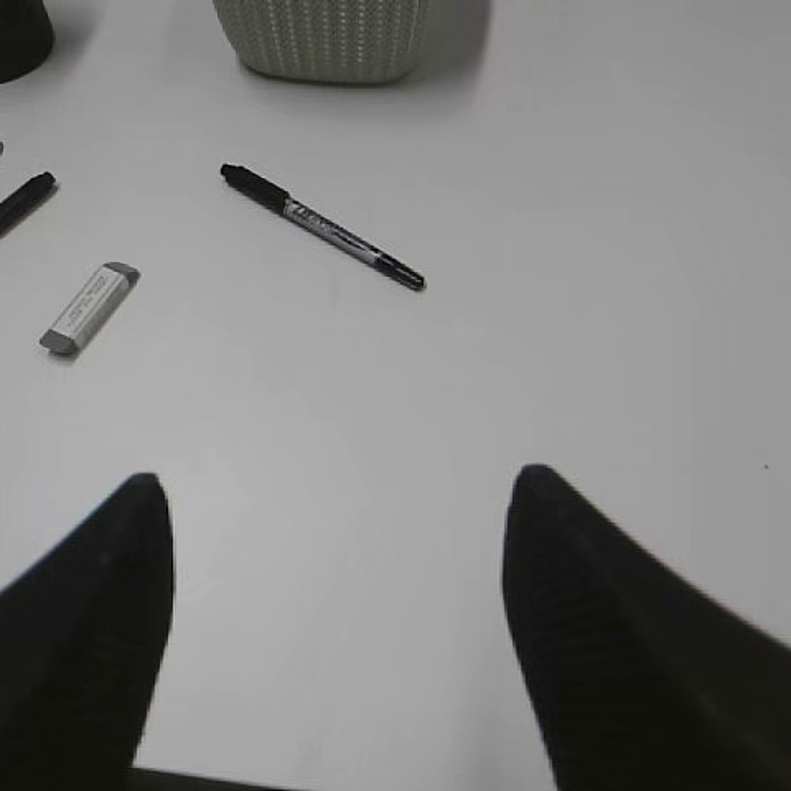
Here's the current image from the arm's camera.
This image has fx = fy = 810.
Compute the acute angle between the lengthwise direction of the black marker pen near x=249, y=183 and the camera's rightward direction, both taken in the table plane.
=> 37°
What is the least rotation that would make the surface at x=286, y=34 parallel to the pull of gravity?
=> 8°
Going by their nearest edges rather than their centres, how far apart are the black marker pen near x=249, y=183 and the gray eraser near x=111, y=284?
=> 75 millimetres
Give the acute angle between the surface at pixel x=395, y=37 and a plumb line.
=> 8°
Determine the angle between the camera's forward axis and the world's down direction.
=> 30°
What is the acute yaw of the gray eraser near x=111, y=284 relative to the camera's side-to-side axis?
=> 65°
